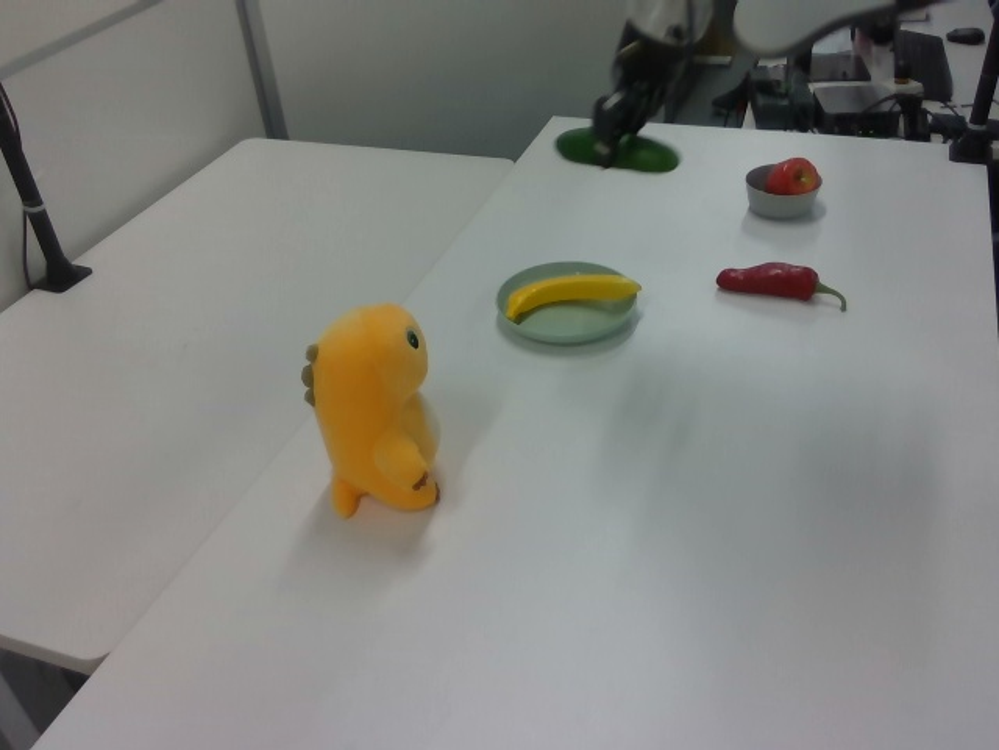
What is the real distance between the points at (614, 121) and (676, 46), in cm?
9.9
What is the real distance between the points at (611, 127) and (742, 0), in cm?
22.9
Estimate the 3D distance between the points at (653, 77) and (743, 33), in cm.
16.7
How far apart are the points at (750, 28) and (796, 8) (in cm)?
4.2
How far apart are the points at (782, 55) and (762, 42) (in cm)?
2.8
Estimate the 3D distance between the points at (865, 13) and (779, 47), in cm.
7.5
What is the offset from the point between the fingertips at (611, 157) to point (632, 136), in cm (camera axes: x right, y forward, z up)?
2.5, -0.7, 2.2
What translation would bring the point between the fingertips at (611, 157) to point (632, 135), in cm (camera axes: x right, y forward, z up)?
2.5, -0.8, 2.4
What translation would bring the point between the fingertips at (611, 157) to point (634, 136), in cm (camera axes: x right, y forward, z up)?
2.7, -0.8, 2.2
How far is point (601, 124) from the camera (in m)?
1.046
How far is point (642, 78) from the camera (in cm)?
101.4
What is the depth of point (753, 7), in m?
0.834
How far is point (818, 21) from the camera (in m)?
0.833
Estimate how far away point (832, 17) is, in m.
0.832
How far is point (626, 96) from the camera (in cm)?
103.0
